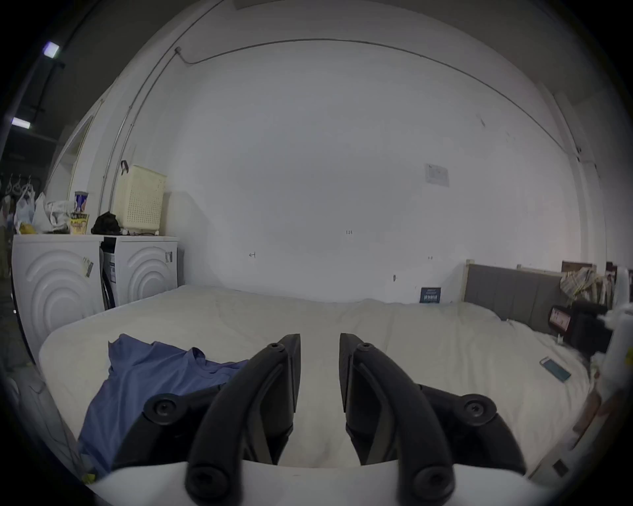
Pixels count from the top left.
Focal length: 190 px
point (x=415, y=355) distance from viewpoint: 52 cm
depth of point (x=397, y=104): 115 cm
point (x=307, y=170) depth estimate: 121 cm
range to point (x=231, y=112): 123 cm
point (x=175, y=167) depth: 128 cm
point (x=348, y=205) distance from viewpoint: 121 cm
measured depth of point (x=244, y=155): 123 cm
